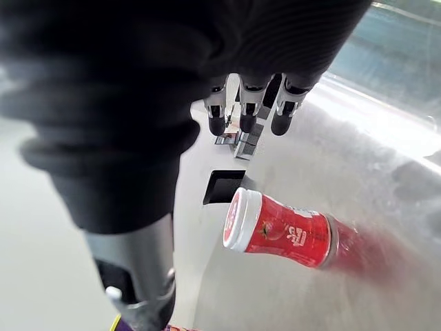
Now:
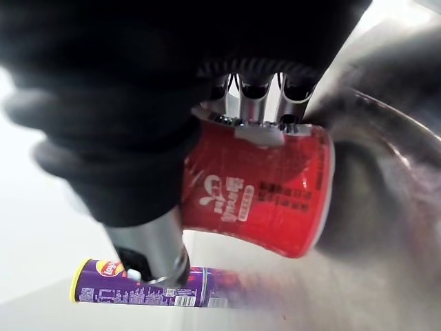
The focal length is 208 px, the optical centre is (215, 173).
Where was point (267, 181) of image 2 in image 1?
[279, 243]
